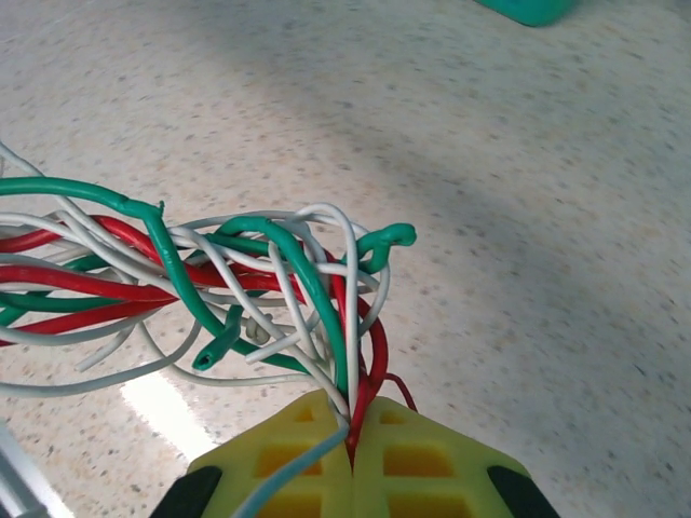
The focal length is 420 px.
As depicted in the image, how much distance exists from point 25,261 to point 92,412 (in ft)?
0.591

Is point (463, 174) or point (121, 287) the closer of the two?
point (121, 287)

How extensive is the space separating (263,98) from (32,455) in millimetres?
231

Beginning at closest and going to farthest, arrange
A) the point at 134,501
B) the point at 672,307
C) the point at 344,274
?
the point at 344,274 < the point at 672,307 < the point at 134,501

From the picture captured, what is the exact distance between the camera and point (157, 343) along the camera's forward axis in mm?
222

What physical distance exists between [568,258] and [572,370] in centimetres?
5.1

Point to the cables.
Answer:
(216,281)

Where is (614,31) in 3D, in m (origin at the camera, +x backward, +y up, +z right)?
(-0.220, 0.122, 0.141)

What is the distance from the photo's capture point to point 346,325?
0.072m

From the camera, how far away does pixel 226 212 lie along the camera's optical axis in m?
0.235

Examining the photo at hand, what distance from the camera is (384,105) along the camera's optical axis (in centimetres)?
23.4

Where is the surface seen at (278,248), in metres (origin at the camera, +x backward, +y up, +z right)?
(-0.076, 0.003, -0.012)

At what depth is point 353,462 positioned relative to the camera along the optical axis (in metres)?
0.065

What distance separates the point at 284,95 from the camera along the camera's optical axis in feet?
0.812

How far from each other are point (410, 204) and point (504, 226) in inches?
1.85

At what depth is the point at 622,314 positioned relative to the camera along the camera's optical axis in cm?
18.5

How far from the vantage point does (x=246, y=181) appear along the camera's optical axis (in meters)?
0.237

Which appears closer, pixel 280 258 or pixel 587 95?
pixel 280 258

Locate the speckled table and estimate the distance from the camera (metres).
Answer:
(540, 216), 0.203 metres
